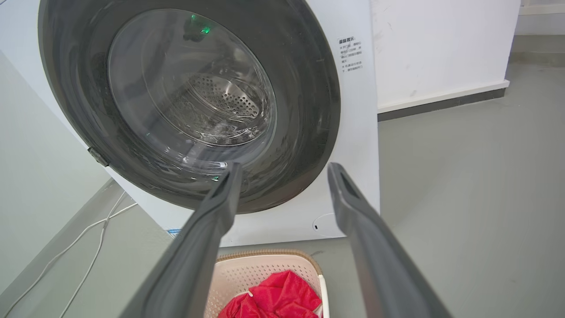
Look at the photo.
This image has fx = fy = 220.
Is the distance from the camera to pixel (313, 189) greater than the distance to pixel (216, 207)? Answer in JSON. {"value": true}
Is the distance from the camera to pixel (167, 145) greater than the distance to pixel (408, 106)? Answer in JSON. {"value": false}
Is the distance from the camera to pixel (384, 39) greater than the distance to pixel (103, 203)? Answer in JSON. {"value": false}
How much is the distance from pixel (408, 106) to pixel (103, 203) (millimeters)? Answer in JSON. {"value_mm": 1678}
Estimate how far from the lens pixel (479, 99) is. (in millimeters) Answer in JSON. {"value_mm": 911}
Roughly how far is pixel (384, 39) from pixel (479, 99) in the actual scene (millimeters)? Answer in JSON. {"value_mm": 524}
